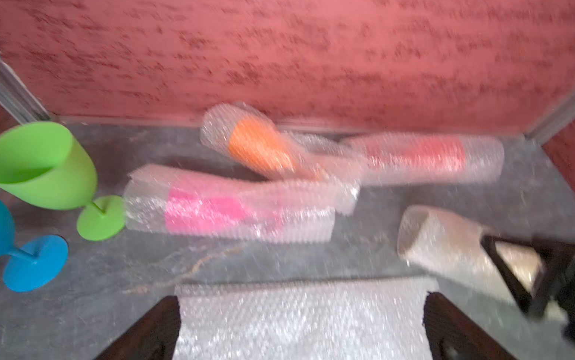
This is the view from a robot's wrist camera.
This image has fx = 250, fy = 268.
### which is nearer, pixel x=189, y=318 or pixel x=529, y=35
Pixel x=189, y=318

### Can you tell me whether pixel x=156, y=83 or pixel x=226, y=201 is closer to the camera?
Pixel x=226, y=201

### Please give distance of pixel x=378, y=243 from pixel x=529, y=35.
18.0 inches

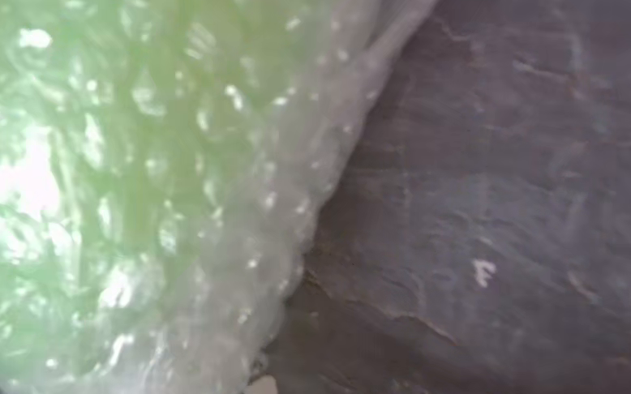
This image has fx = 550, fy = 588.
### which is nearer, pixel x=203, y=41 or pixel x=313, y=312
Pixel x=203, y=41

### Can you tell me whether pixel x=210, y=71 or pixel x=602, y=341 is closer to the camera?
Pixel x=210, y=71

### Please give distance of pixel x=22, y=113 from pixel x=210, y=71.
1.2 inches

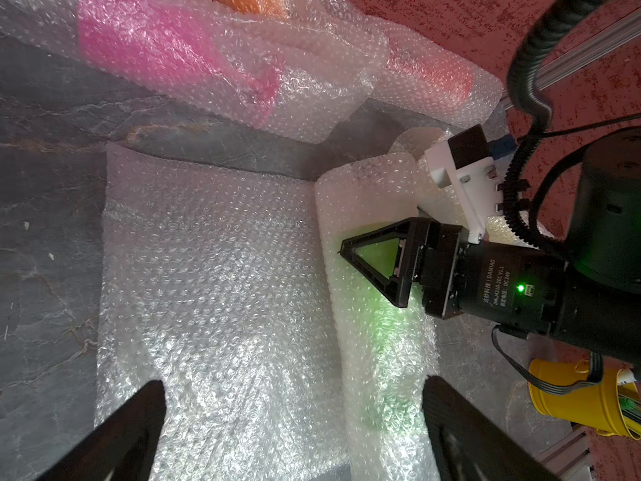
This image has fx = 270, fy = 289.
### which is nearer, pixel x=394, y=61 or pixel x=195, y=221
Pixel x=195, y=221

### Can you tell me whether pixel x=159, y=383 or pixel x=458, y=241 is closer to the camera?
Pixel x=159, y=383

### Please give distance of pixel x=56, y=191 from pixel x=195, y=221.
4.5 inches

